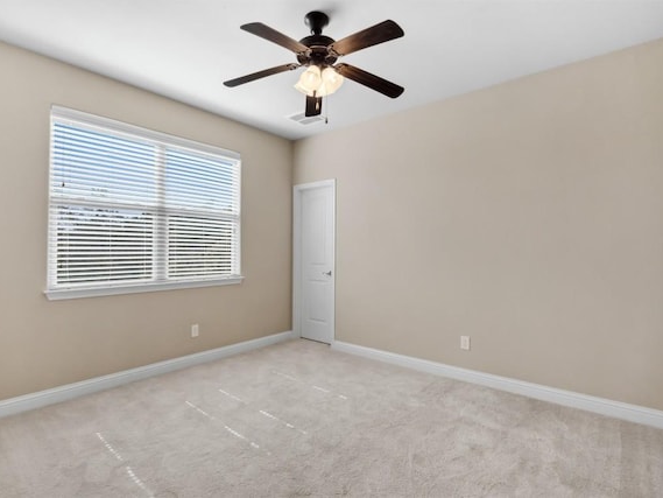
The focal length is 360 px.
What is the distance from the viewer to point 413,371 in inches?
146

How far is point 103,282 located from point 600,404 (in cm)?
415

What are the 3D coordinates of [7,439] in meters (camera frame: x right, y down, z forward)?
(-2.10, 1.23, 2.36)

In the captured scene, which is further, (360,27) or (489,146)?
(489,146)

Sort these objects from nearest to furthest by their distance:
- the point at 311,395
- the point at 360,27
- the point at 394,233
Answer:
1. the point at 360,27
2. the point at 311,395
3. the point at 394,233

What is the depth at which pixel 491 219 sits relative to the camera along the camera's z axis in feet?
10.8

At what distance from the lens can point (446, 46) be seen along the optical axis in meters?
2.66

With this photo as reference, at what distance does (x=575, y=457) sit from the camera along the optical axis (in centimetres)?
217

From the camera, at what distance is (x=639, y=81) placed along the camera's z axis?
2616mm

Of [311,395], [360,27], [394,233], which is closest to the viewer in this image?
[360,27]

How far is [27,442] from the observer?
2.32m

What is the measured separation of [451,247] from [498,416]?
153 cm

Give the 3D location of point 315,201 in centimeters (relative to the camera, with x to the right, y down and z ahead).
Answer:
(-22, -64, 486)

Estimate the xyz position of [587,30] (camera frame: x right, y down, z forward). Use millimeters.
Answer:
(1741, -1478, 2459)

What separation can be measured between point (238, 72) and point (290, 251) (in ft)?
8.03

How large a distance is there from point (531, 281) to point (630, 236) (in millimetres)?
746

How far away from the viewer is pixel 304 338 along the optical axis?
16.2 ft

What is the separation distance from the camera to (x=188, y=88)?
3.41 m

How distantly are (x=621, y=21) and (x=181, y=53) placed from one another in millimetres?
3070

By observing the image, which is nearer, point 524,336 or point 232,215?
point 524,336

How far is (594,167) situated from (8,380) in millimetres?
4683

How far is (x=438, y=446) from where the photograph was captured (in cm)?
229
